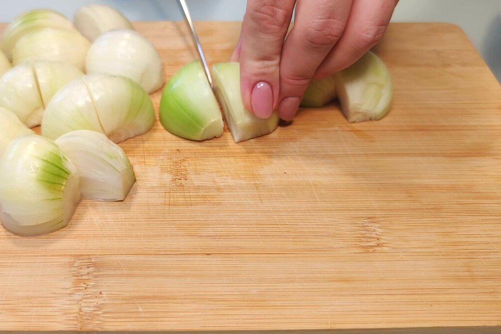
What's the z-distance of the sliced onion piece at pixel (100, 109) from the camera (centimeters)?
About 31.3 centimeters.
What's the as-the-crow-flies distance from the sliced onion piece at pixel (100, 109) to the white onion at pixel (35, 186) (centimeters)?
About 5.4 centimeters.
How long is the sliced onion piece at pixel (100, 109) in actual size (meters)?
About 0.051 meters.
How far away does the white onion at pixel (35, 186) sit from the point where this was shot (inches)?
About 11.0 inches.
